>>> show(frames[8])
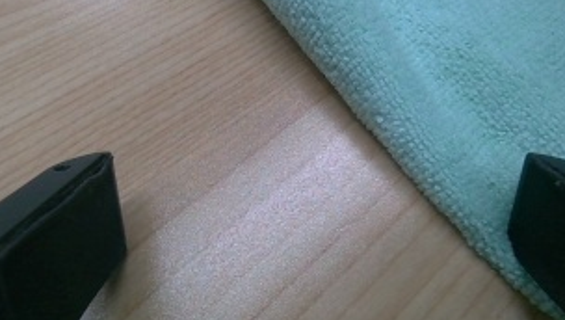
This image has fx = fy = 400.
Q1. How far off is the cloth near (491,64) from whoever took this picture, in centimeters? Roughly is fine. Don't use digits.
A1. ten centimetres

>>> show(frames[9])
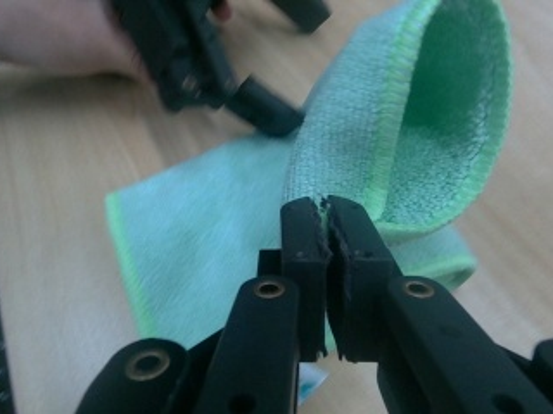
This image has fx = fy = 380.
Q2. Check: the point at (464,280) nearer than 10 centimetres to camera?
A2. no

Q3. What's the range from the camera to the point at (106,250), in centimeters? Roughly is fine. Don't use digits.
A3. twenty centimetres

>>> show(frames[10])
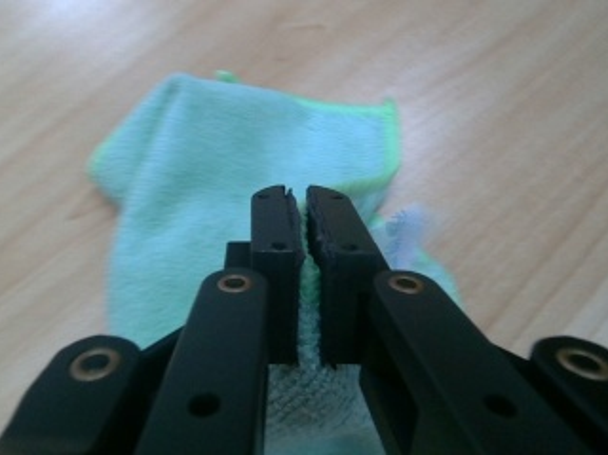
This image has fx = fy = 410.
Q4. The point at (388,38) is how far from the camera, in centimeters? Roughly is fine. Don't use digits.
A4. twenty-one centimetres

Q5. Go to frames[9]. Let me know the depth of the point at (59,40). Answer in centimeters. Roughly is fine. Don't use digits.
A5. twenty-two centimetres

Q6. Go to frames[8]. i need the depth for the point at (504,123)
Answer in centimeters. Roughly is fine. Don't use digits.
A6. ten centimetres

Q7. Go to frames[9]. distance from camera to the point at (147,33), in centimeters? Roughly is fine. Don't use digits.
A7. eighteen centimetres

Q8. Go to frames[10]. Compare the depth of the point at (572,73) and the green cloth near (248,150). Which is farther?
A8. the point at (572,73)

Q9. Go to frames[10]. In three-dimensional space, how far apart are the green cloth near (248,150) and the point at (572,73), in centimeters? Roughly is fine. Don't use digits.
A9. sixteen centimetres

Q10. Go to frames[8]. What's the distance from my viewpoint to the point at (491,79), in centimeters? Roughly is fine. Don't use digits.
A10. ten centimetres

